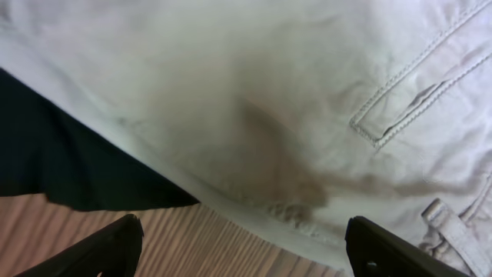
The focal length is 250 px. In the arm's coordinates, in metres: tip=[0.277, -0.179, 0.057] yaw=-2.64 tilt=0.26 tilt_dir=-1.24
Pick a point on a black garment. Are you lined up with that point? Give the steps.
Black garment: at (60, 161)
Spot straight below the gripper: (241, 198)
Error right in the image ≈ -0.104 m
Error up in the image ≈ 0.012 m
Image right, in the arm's axes = (cos(yaw), sin(yaw)) = (cos(-2.64), sin(-2.64)) = (-0.877, -0.481)
Image up, in the arm's axes = (-sin(yaw), cos(yaw)) = (0.481, -0.877)
Move = error right × image right + error up × image up = -0.104 × (-0.877, -0.481) + 0.012 × (0.481, -0.877) = (0.097, 0.040) m
Target = tip + move = (0.277, -0.179) + (0.097, 0.040) = (0.374, -0.139) m
Distance to move = √(0.097² + 0.040²) = 0.105 m
Lined up (within 0.02 m)? 0.105 ≥ 0.02, so no
